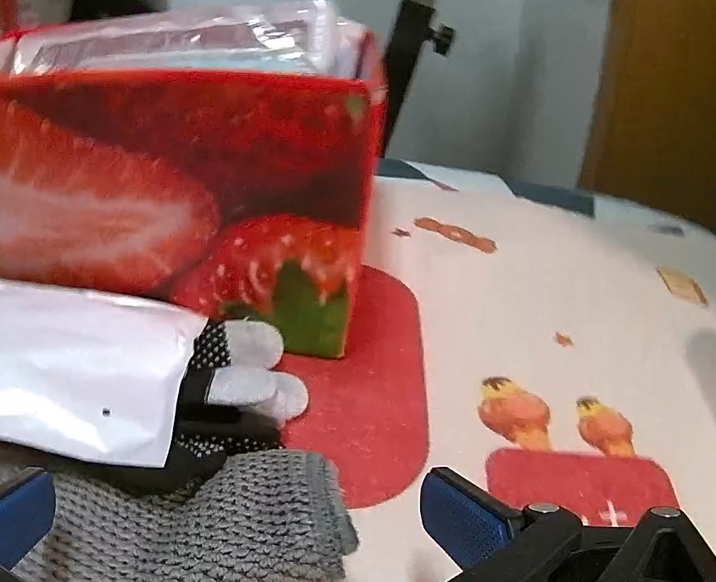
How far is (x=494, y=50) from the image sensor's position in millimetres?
1151

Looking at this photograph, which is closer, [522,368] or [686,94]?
[522,368]

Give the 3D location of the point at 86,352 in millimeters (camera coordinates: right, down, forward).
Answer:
(-98, 22, 185)

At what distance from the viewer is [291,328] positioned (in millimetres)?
253

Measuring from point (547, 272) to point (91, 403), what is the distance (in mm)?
302

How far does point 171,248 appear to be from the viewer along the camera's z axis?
0.234 m

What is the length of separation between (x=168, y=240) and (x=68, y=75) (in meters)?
0.084

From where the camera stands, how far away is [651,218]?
526mm

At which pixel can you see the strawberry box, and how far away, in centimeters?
(113, 189), 21.9 centimeters

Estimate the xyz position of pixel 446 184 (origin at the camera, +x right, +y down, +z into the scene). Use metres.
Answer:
(0.081, -0.095, 0.494)

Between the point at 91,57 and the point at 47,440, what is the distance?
32.4 centimetres

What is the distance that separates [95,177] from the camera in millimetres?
216

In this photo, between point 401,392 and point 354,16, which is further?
point 354,16

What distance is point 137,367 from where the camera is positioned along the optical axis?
7.45 inches

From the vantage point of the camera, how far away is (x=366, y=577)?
6.64 inches

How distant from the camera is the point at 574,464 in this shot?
0.734 ft

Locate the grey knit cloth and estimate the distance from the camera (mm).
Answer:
[182, 536], 141 mm

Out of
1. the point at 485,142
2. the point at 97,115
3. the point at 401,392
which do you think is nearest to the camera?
the point at 97,115

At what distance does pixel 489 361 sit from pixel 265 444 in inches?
5.33
